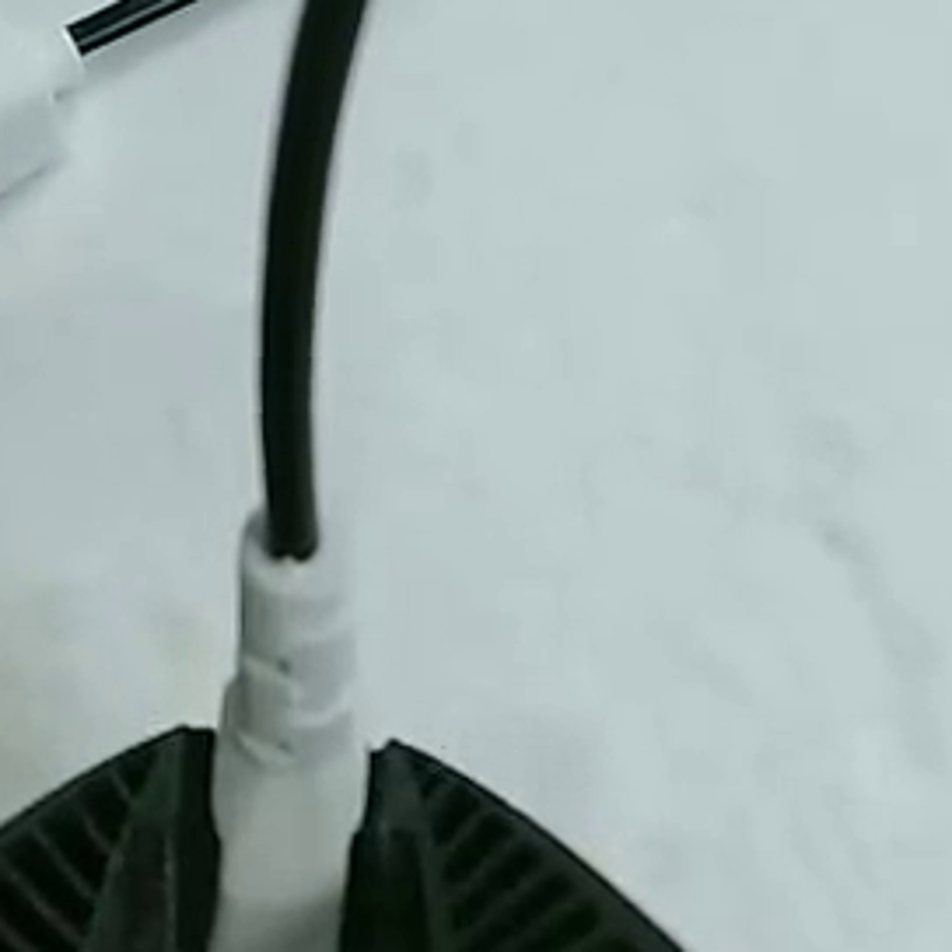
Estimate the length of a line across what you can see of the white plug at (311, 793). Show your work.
True size ≈ 1.2 cm
Edges: (215, 780), (364, 801)
Apparent size = √((364 − 215)² + (801 − 780)²) = 150 px
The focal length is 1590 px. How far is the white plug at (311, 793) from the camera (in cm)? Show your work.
Depth = focal length × true size ÷ apparent size = 1590 × 1.2 ÷ 150 = 12.7 cm
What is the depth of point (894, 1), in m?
0.237
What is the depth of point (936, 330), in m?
0.220
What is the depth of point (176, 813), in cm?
12.5
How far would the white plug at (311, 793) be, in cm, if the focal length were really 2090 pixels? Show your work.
Depth = focal length × true size ÷ apparent size = 2090 × 1.2 ÷ 150 = 16.7 cm
